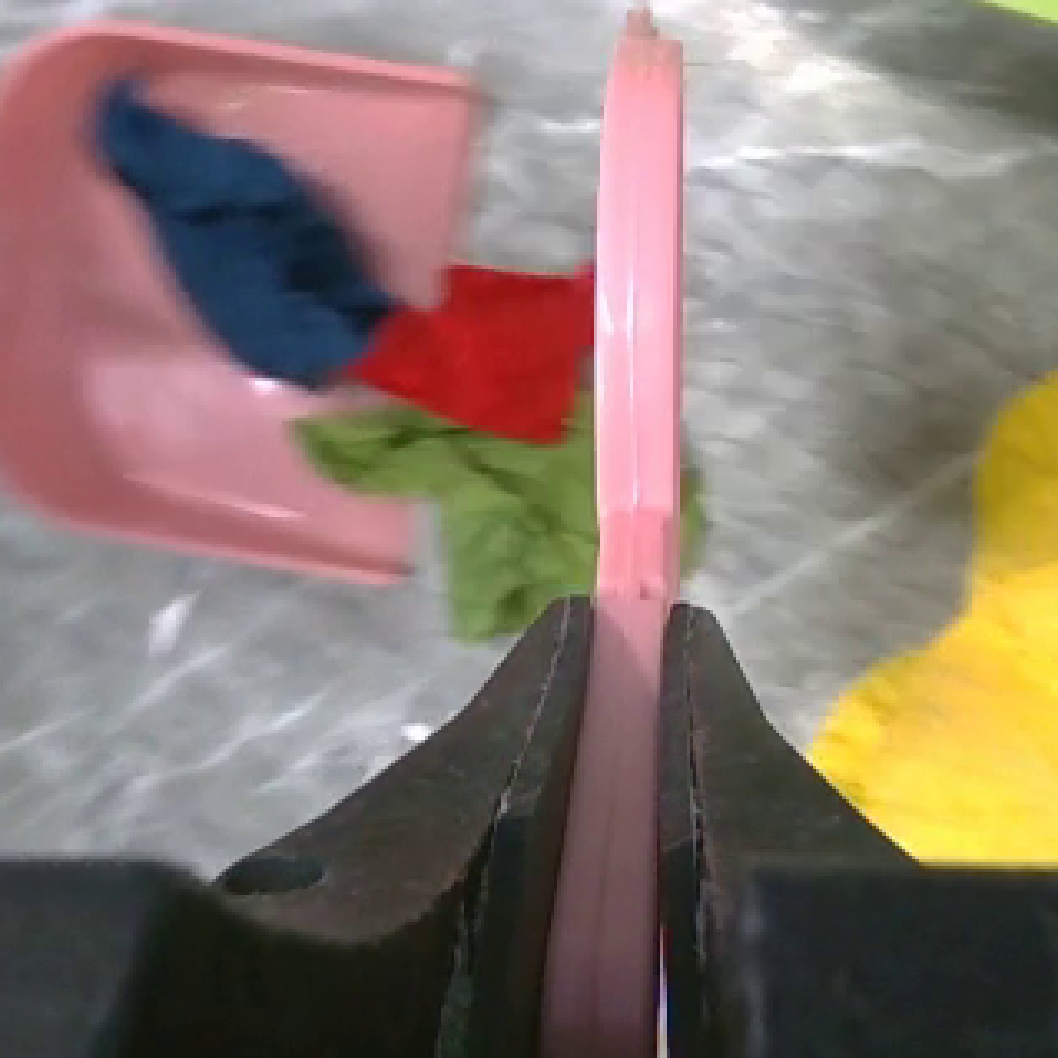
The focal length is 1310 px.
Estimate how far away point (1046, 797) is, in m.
0.250
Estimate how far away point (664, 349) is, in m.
0.154
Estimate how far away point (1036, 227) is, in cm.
33.0
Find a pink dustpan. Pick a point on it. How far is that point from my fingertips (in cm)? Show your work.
Where the fingertips would meet: at (631, 633), depth ≈ 14.9 cm
Pink dustpan: at (111, 412), depth ≈ 38.5 cm
Forward = object depth - fingertip depth = 38.5 - 14.9 = 23.6 cm
Right of the fingertips ≈ -16.2 cm
Down from the fingertips ≈ -3.6 cm
Distance = √(forward² + right² + down²) = √(23.6² + (-16.2)² + (-3.6)²) = 28.9 cm
